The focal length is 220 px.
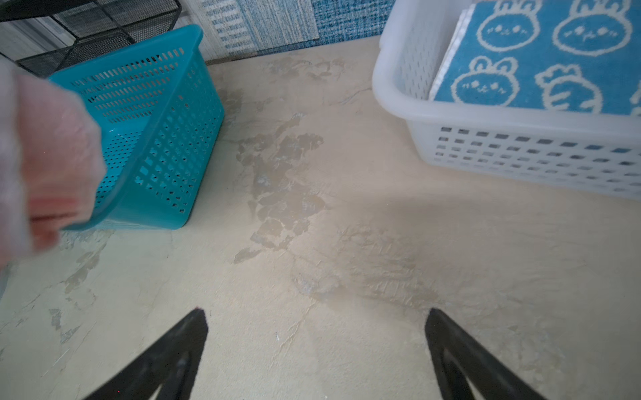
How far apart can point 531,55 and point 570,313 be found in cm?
20.4

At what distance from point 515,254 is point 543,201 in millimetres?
51

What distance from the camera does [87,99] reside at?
404mm

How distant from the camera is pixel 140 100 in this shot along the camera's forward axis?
1.262 feet

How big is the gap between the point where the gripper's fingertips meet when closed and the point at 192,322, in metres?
0.047

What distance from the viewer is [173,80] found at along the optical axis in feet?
0.796

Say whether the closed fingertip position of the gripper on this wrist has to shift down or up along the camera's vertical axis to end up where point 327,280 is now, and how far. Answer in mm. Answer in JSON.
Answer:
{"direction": "down", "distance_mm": 23}

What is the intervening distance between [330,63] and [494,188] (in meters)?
0.271

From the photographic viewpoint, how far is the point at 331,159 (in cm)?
26.8

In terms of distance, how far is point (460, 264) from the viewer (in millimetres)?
186

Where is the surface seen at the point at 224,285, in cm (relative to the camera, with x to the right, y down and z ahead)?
(-9.8, 8.8, 24.0)

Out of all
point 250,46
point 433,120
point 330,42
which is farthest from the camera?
point 250,46

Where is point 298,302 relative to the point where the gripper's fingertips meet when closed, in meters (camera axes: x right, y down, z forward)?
(-0.017, 0.042, 0.117)

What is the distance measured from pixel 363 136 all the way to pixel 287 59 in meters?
0.217

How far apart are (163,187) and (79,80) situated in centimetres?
31.6

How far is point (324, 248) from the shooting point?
0.225 m

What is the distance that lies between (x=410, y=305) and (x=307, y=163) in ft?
0.577

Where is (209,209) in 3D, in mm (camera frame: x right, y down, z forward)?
(-140, 15, 293)

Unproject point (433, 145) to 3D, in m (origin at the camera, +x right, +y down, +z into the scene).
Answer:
(0.094, -0.039, 0.182)

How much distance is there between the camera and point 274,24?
399 millimetres

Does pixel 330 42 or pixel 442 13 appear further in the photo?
pixel 330 42

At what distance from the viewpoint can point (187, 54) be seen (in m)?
0.259

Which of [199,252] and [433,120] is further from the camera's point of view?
[199,252]

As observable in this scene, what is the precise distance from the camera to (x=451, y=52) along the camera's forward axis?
0.233 metres

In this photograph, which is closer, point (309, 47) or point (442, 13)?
point (442, 13)

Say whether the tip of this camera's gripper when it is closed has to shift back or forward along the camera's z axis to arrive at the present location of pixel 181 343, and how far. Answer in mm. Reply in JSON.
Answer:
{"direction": "back", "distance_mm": 17}

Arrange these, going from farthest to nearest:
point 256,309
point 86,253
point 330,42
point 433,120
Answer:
point 330,42 → point 86,253 → point 256,309 → point 433,120
